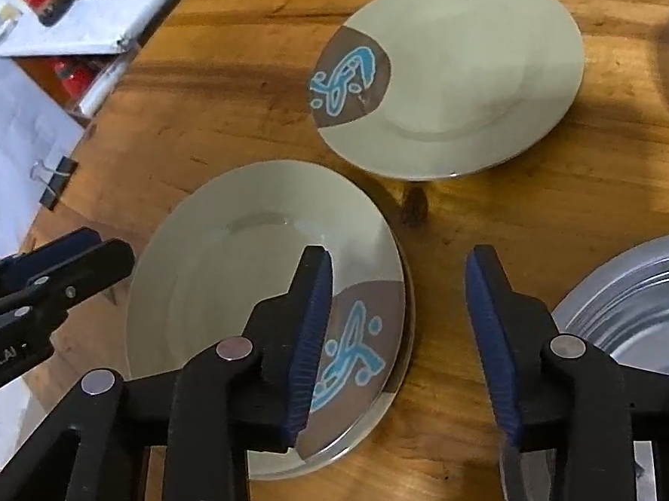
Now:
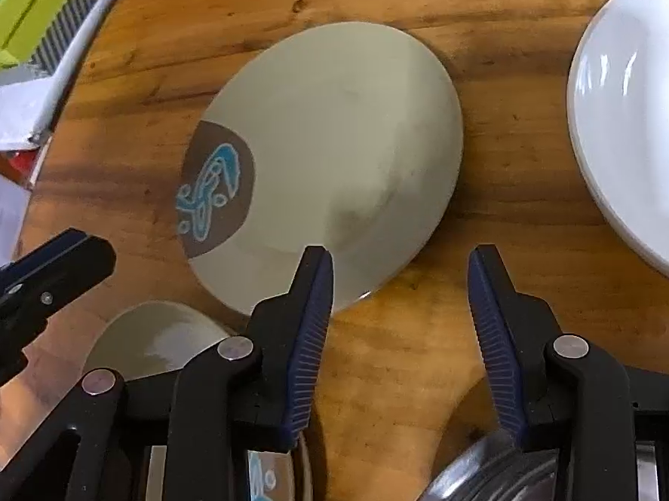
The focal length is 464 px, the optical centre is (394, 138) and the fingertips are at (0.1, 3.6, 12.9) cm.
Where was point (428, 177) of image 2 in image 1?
[553, 90]
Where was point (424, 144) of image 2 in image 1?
[550, 68]
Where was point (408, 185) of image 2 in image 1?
[535, 94]
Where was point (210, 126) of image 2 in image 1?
[351, 31]
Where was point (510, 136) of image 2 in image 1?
[613, 75]
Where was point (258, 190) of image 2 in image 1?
[392, 86]
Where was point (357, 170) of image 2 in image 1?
[489, 79]
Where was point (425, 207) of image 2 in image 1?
[546, 112]
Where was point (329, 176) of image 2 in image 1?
[462, 80]
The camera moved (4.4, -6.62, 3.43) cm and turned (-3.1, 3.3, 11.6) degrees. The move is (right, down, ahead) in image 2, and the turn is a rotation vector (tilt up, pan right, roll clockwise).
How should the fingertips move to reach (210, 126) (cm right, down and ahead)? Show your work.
Same point in image 1: (351, 31)
Lens distortion: small
With the camera's turn undone = (351, 31) rotated by (3.1, -3.3, -11.6) degrees = (300, 17)
Parallax in y = 17 - 126 = -109 px
Pixels from centre = 17 - 138 = -121 px
Depth = (focal length * move down - pixels from centre * move ahead) / parallax = (464 * (-6.62) - (-121) * 3.43) / (-109) = (-3071.68 - (-415.03)) / (-109) = -2656.65 / (-109) = 24.4 cm
Right of the camera ~ -10.3 cm
Down from the camera ~ -0.7 cm
From the fingertips = (right, down, depth) - fingertips = (-10.3, -0.7, 24.4) - (0.1, 3.6, 12.9) = (-10.4, -4.3, 11.5) cm
Would closing now pinch that exact spot? no
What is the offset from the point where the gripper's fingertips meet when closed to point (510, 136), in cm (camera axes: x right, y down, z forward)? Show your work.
Same point in image 1: (613, 75)
Lens distortion: too large to triangulate
Depth by eye ~ 19.5 cm
Right of the camera = (x - centre x) * depth / focal length = (510 - 394) * 19.5 / 464 = 4.9 cm
Down from the camera = (y - centre y) * depth / focal length = (136 - 138) * 19.5 / 464 = -0.1 cm
From the fingertips = (right, down, depth) - fingertips = (4.9, -0.1, 19.5) - (0.1, 3.6, 12.9) = (4.8, -3.7, 6.6) cm
Would closing now pinch that exact spot? no
